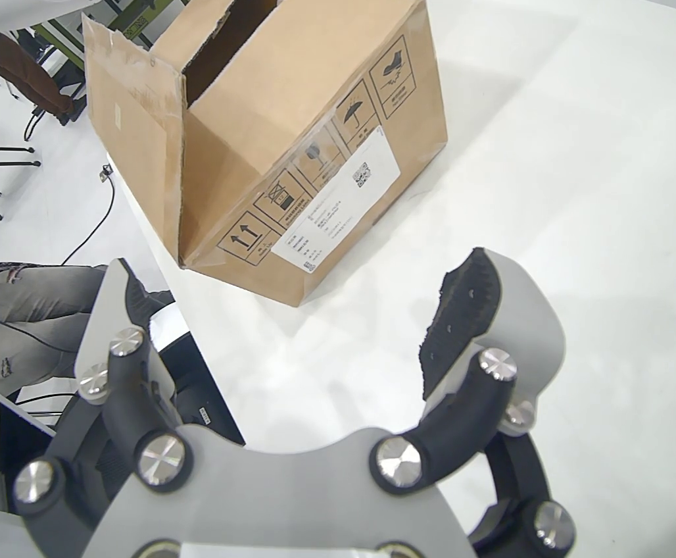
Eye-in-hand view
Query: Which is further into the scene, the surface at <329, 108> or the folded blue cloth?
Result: Not found.
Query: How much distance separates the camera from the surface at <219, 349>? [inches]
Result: 14.5 inches.
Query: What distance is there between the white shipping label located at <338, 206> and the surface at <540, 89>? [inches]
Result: 9.4 inches.
